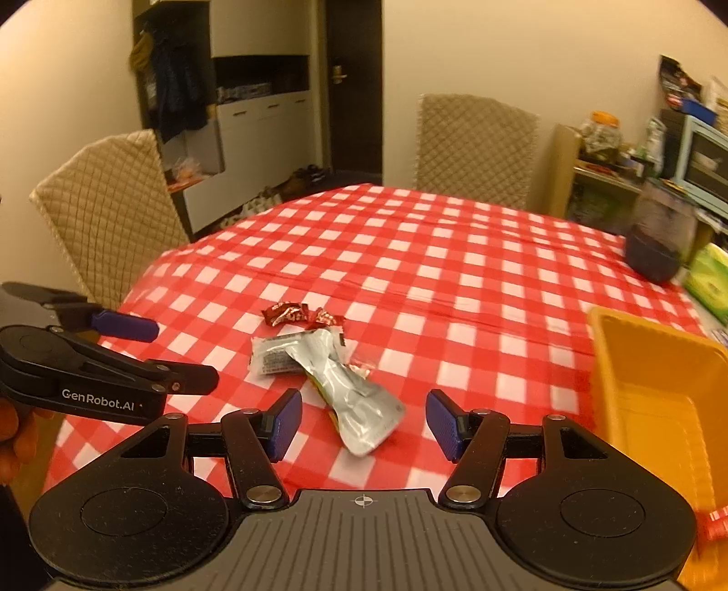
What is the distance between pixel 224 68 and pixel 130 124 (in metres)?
0.757

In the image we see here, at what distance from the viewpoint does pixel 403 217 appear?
1.830 feet

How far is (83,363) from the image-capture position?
0.350 feet

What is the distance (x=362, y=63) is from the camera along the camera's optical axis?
245.2 cm

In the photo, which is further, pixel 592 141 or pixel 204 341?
pixel 592 141

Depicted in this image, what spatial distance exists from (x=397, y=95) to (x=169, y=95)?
1455 mm

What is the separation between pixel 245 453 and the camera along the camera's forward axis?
7.1 centimetres

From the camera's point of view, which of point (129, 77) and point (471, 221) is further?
point (129, 77)

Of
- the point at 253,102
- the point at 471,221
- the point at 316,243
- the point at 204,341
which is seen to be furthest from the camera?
the point at 253,102

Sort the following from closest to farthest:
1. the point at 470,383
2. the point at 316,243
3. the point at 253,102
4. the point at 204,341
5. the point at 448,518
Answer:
the point at 448,518 → the point at 470,383 → the point at 204,341 → the point at 316,243 → the point at 253,102

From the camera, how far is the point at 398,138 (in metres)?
1.347

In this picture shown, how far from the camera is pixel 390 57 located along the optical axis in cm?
113.3

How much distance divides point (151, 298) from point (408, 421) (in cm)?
36.7

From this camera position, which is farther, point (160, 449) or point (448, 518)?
point (160, 449)

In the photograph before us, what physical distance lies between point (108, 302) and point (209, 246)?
0.539 m

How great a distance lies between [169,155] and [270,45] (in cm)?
117.9

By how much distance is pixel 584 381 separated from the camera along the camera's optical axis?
28.0cm

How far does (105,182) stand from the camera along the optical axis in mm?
678

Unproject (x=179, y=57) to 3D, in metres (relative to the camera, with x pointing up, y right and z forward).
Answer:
(1.626, -1.156, 1.461)

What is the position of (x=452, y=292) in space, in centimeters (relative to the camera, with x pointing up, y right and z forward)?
(2.5, 10.7, 39.6)

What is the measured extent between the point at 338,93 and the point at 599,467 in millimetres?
3419

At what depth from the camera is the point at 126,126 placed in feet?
5.056

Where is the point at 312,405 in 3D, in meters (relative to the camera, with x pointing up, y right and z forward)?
(-0.077, -0.042, 0.276)
